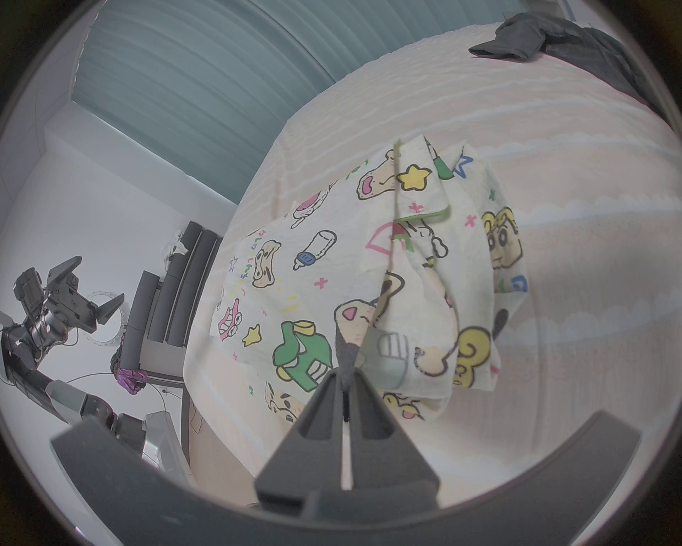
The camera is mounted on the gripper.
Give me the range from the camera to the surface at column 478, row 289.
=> Approx. 7.4 cm.
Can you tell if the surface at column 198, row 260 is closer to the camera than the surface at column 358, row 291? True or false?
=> False.
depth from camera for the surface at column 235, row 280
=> Approx. 18.4 cm.
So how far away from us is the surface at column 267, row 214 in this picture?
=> Approx. 36.2 cm.
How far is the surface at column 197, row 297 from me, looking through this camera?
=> Approx. 146.5 cm.
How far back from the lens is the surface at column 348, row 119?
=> Approx. 33.1 cm.
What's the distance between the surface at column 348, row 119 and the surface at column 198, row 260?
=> Approx. 186.9 cm.
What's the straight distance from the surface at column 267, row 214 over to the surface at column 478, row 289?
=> Approx. 38.6 cm.
